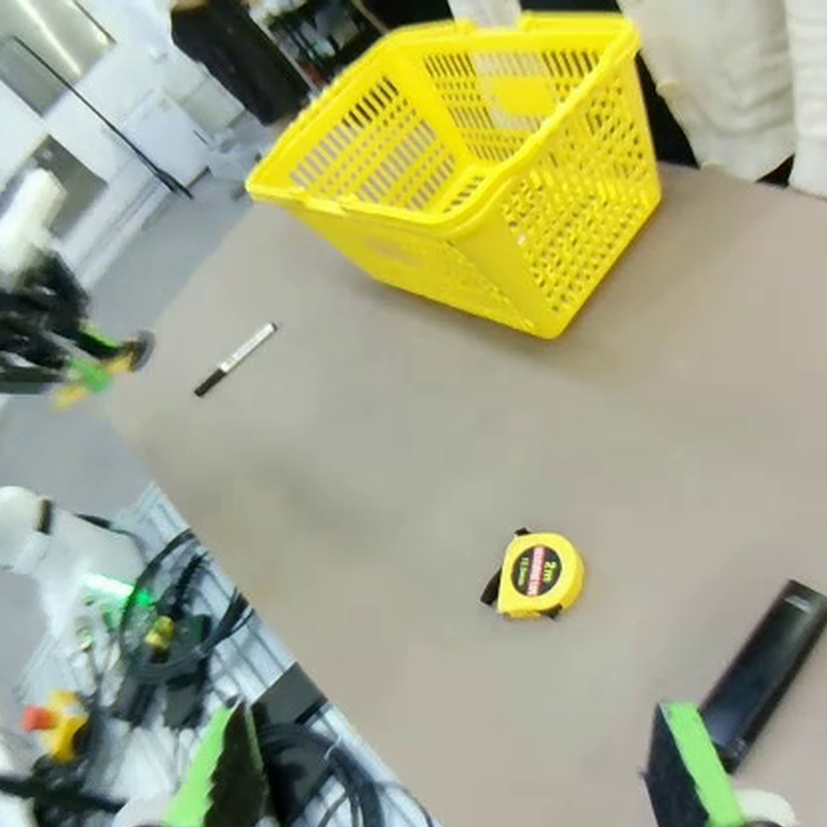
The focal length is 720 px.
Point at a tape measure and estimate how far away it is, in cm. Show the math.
Position in the image: (539, 582)
Edges: (518, 616), (562, 536)
Apparent size = sqrt((562 - 518)^2 + (616 - 536)^2) = 91 px
Actual size: about 6.5 cm
Distance from the camera = focal length * actual size / apparent size = 720 * 6.5 / 91 = 51.4 cm
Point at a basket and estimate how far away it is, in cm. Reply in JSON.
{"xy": [411, 174], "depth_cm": 76.3}
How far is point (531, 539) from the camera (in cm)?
51.9
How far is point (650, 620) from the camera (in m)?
0.467
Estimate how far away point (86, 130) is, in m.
3.602
